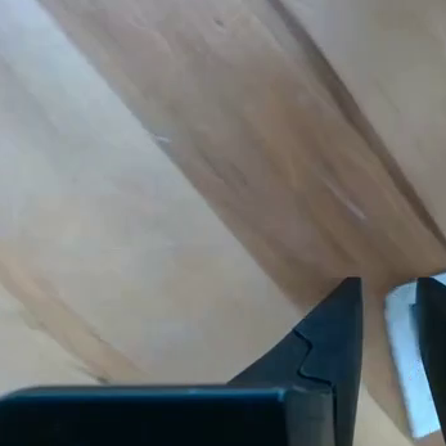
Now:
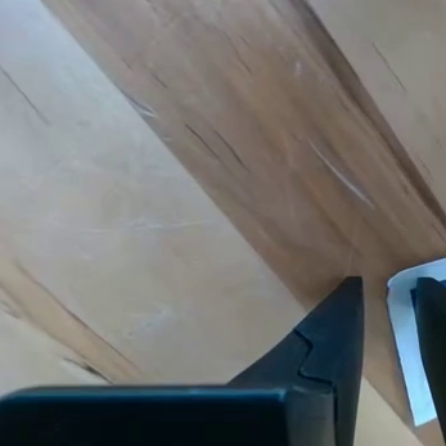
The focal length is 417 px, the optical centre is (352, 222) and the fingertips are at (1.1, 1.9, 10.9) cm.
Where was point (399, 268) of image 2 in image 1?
[396, 283]
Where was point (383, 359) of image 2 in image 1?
[381, 369]
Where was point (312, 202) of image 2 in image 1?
[314, 220]
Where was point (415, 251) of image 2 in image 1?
[412, 266]
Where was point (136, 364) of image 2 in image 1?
[145, 372]
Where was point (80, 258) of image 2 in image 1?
[95, 275]
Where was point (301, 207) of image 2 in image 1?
[303, 225]
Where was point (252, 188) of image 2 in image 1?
[257, 207]
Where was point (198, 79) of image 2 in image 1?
[209, 107]
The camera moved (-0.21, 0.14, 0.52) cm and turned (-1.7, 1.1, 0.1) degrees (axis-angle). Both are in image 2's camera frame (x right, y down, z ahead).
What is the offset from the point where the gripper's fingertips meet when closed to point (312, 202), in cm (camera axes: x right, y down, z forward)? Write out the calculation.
Match in image 1: (314, 220)
Lens distortion: small
Corrected for the turn = (314, 220) rotated by (1.7, -1.1, -0.1) degrees = (306, 208)
Parallax in x = 306 - 312 = -6 px, too small to triangulate
Depth by eye: about 10.1 cm
Right of the camera = (x - centre x) * depth / focal length = (312 - 352) * 10.1 / 417 = -1.0 cm
Down from the camera = (y - centre y) * depth / focal length = (202 - 222) * 10.1 / 417 = -0.5 cm
Offset = (right, down, depth) - fingertips = (-1.0, -0.5, 10.1) - (1.1, 1.9, 10.9) = (-2.1, -2.4, -0.8) cm
Between the fingers? no
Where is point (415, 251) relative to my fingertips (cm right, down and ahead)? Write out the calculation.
Match in image 1: (412, 266)
Lens distortion: small
Corrected for the turn = (412, 266) rotated by (1.7, -1.1, -0.1) degrees = (404, 253)
Parallax in x = 404 - 415 = -11 px
Pixels from centre = 404 - 352 = 52 px
Depth = (focal length * move right - pixels from centre * move ahead) / parallax = (417 * (-0.21) - 52 * 0.52) / (-11) = (-87.57 - 27.04) / (-11) = -114.61 / (-11) = 10.4 cm
Right of the camera = (x - centre x) * depth / focal length = (415 - 352) * 10.4 / 417 = 1.6 cm
Down from the camera = (y - centre y) * depth / focal length = (251 - 222) * 10.4 / 417 = 0.7 cm
Offset = (right, down, depth) - fingertips = (1.6, 0.7, 10.4) - (1.1, 1.9, 10.9) = (0.5, -1.2, -0.5) cm
Between the fingers? maybe
